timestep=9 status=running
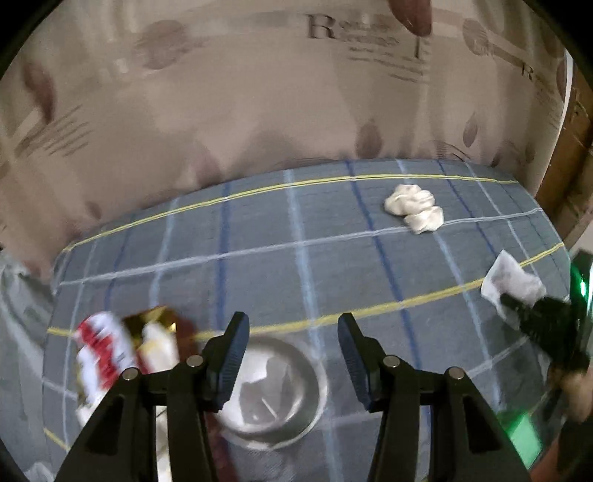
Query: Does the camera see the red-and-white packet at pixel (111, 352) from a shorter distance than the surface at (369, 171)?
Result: Yes.
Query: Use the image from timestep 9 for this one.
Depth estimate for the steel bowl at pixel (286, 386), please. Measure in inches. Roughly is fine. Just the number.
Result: 7
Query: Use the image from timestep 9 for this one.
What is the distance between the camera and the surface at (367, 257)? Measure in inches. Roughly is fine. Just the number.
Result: 11
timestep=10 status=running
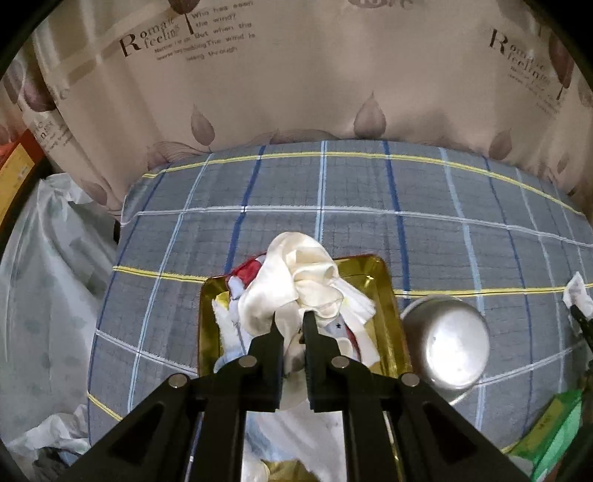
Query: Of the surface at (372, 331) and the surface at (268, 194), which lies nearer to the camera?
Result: surface at (372, 331)
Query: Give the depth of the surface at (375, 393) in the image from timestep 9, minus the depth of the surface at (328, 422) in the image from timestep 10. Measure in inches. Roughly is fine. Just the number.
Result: -2
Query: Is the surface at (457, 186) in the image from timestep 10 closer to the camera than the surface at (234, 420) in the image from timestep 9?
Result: No.
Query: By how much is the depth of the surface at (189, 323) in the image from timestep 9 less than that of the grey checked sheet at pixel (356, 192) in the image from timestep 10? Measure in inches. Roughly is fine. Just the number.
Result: 2
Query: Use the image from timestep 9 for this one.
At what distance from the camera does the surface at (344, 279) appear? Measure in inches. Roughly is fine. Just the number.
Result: 10
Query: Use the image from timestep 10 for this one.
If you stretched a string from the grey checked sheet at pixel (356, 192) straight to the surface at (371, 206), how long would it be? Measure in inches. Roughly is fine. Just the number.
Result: 1
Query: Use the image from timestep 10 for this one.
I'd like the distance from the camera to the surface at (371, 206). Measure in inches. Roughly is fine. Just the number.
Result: 11
